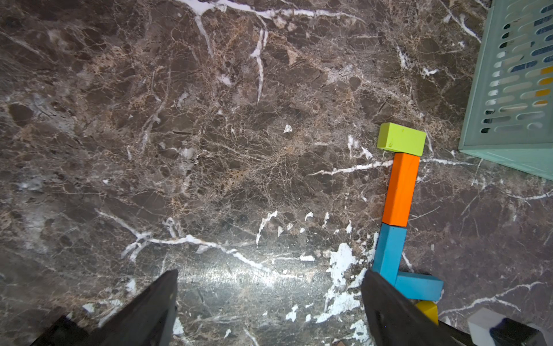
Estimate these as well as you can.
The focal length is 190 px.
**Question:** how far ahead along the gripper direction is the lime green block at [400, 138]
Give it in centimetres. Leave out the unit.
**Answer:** 18

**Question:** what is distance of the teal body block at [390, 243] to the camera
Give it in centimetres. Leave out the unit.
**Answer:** 26

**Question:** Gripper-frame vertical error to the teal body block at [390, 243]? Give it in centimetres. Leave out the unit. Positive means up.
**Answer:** -11

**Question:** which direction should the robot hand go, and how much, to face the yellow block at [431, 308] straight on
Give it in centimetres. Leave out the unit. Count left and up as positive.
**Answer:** [-24, -21]

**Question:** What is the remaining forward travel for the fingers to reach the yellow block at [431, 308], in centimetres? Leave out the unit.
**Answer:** 11

